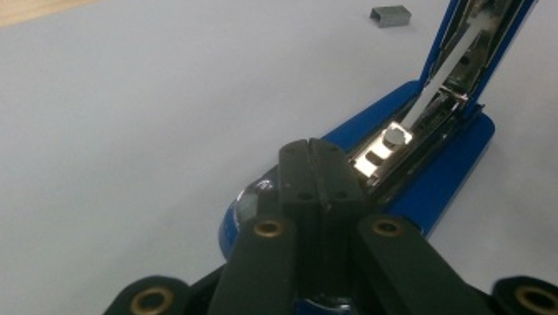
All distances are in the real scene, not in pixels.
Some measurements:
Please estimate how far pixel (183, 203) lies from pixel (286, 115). 67 mm
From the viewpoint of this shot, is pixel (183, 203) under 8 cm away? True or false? False
